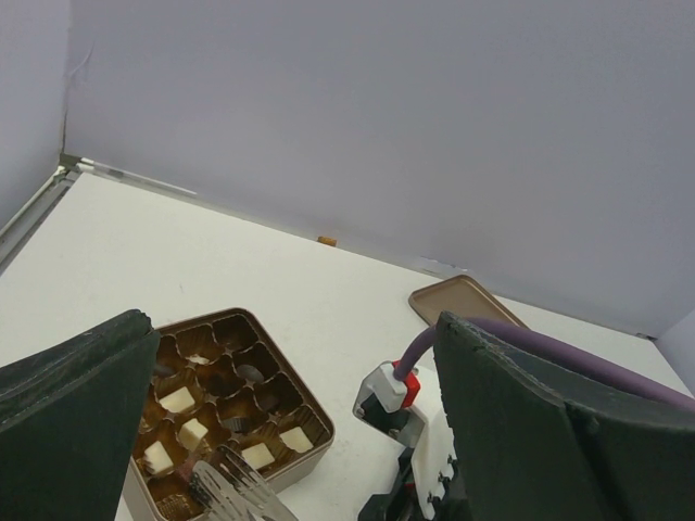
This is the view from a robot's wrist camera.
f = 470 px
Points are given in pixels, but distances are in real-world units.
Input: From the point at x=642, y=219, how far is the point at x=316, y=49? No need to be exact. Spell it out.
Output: six hundred twenty-five millimetres
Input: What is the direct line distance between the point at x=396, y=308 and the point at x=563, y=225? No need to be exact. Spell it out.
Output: three hundred forty-five millimetres
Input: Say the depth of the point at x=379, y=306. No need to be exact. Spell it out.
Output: seven hundred twenty-five millimetres
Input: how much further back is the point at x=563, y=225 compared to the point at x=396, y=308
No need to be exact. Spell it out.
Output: one hundred thirteen millimetres
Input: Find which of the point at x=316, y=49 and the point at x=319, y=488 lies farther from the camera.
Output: the point at x=316, y=49
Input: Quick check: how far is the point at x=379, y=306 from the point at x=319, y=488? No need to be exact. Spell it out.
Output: three hundred sixteen millimetres
